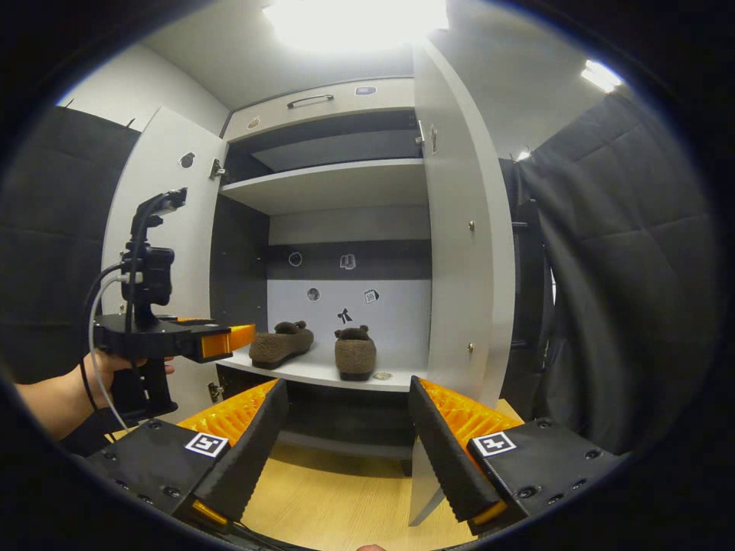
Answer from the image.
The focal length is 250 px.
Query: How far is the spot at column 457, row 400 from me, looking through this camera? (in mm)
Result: That's 112 millimetres.
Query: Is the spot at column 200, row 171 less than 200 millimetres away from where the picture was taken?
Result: no
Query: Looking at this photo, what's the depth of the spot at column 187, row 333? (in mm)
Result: 187 millimetres.
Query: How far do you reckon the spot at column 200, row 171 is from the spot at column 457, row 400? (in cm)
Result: 62.1 centimetres
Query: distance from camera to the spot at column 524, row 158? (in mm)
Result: Estimated at 954 millimetres.
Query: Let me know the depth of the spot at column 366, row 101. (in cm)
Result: 42.9 centimetres or so.
